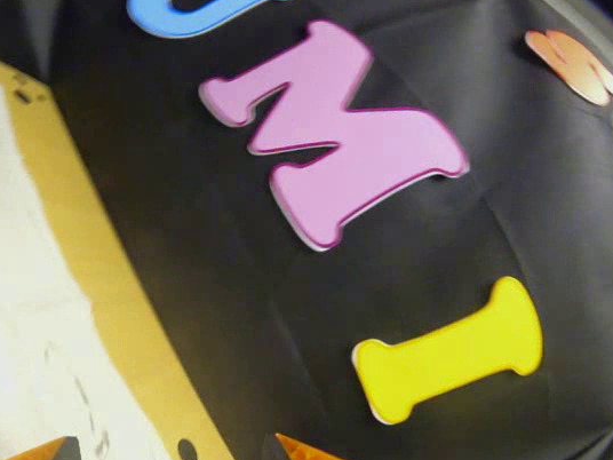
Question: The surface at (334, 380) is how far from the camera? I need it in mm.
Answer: 526mm

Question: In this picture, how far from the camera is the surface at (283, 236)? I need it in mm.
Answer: 543mm

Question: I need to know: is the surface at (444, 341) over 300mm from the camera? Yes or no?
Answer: Yes

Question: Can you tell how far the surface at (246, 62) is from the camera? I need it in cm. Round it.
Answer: 56cm

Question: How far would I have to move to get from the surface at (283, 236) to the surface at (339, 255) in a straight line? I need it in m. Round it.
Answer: 0.09m

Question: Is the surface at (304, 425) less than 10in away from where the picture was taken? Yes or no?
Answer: No

